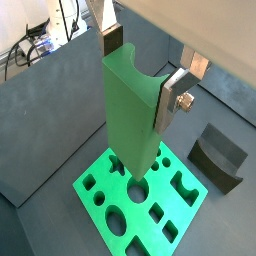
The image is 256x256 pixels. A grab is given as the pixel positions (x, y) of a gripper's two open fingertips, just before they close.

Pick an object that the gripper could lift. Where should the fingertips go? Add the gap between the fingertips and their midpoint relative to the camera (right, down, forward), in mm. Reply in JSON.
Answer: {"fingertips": [[194, 166], [215, 158]], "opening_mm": 65, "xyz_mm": [216, 67, 419]}

